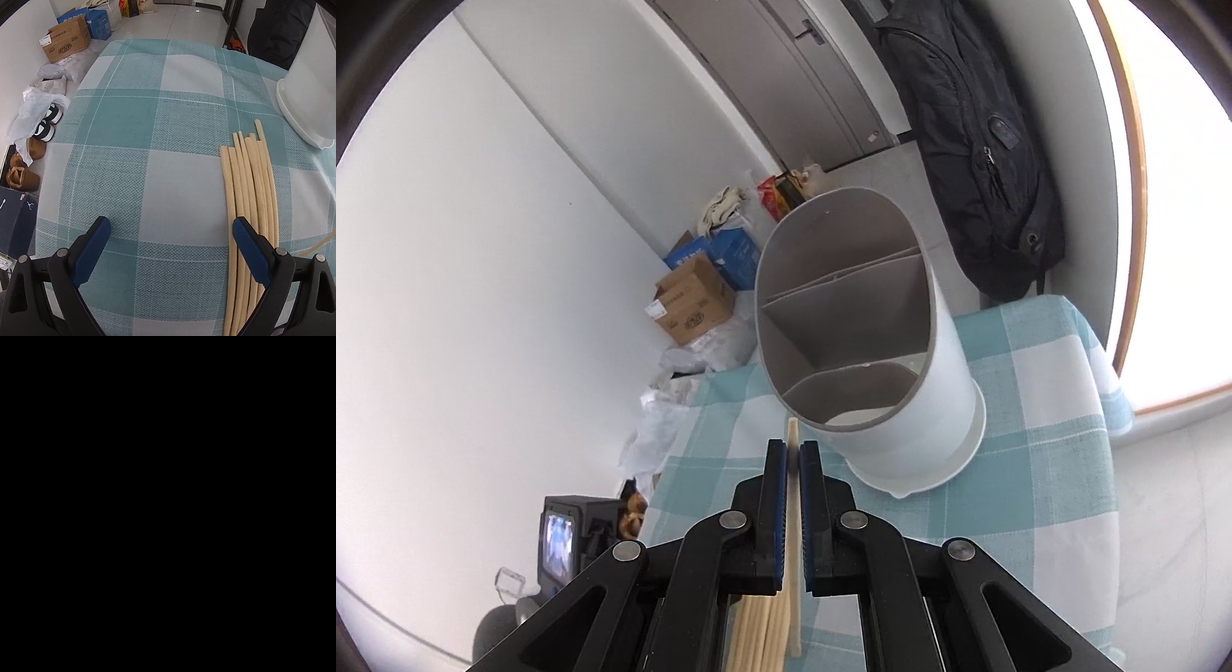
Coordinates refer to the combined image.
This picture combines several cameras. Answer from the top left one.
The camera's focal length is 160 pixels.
- farther from viewpoint the teal checked tablecloth at 145,154 vs the point at 98,231: teal checked tablecloth at 145,154
- farther from viewpoint the point at 290,122 vs the point at 189,236: point at 290,122
- farther from viewpoint the point at 246,133 vs the point at 140,228: point at 246,133
- the point at 120,205 distance from lens (m): 0.12
- the point at 235,231 camera range (m): 0.10
